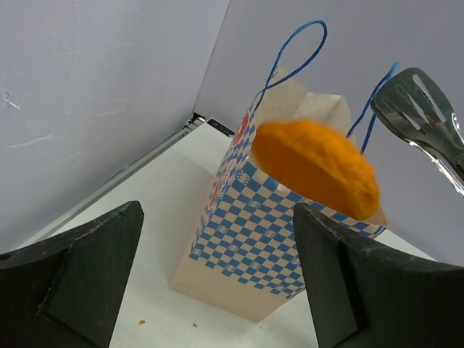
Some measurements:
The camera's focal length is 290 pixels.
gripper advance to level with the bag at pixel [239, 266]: 2.2 inches.
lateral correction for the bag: Right.
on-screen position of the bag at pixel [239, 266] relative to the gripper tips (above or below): Below.
